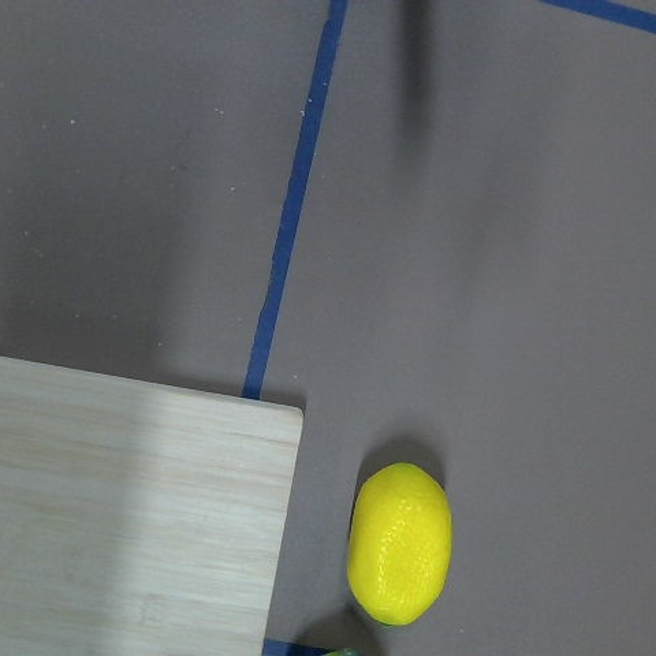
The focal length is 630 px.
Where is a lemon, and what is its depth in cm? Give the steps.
Location: (402, 518)
Edges: (390, 623), (410, 463)
Span in pixels = √((410 − 390)² + (623 − 463)²) = 161 px
True span ≈ 8.2 cm
Depth = focal length × true span ÷ span in pixels = 630 × 8.2 ÷ 161 = 32.1 cm
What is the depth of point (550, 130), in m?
0.354
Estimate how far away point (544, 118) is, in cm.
35.3
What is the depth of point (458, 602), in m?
0.370
